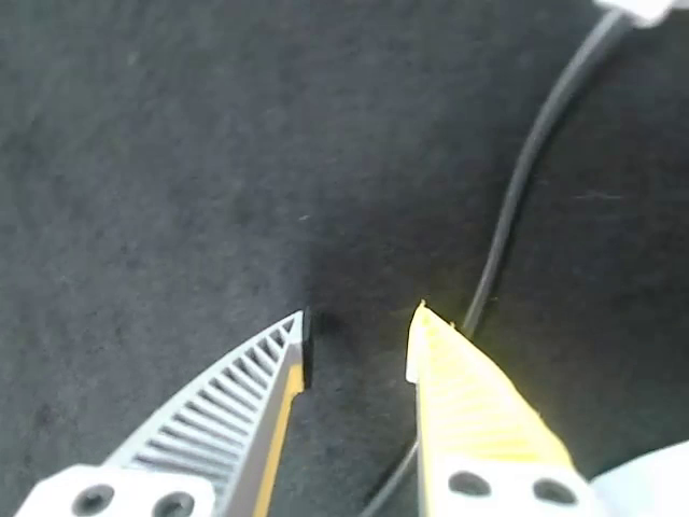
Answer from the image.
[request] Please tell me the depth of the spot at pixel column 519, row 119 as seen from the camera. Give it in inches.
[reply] approx. 4.4in
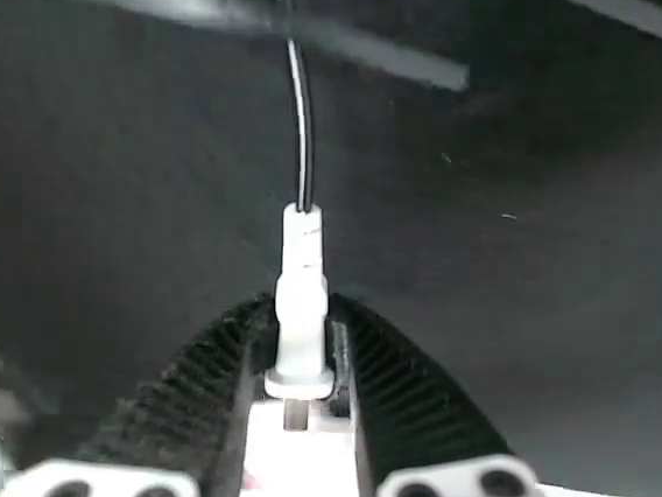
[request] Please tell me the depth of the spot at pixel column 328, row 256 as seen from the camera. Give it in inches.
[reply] approx. 6.6in
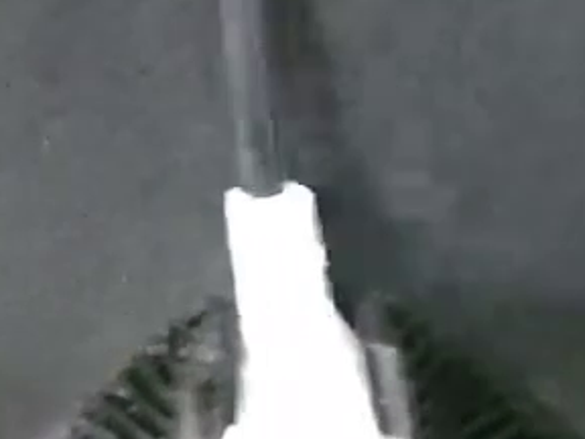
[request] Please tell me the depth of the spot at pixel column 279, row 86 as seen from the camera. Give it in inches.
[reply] approx. 4.4in
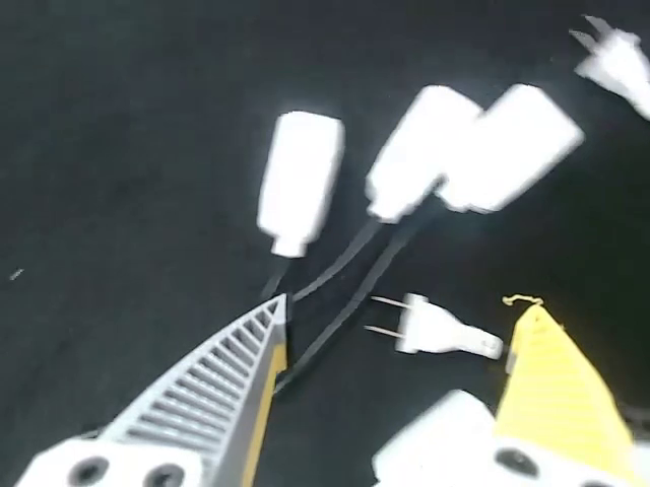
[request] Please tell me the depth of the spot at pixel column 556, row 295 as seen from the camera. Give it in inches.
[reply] approx. 8.0in
